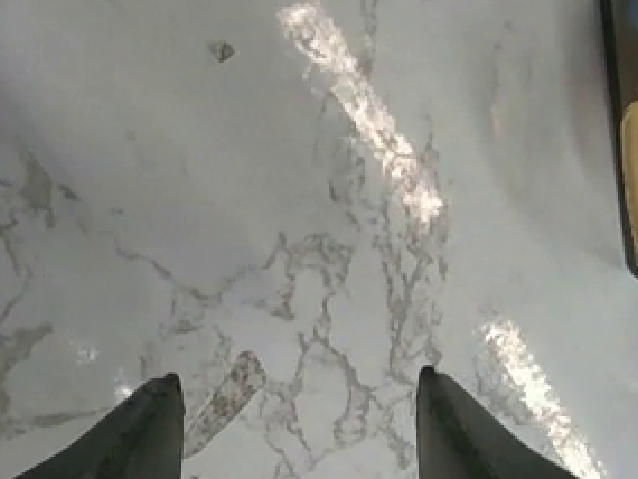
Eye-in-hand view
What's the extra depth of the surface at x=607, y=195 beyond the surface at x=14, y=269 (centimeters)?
~4.5 centimetres.
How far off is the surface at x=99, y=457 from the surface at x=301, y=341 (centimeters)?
~8.2 centimetres.
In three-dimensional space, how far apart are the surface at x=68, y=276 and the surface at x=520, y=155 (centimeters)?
~9.5 centimetres.
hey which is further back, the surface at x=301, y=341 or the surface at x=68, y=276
The surface at x=301, y=341.
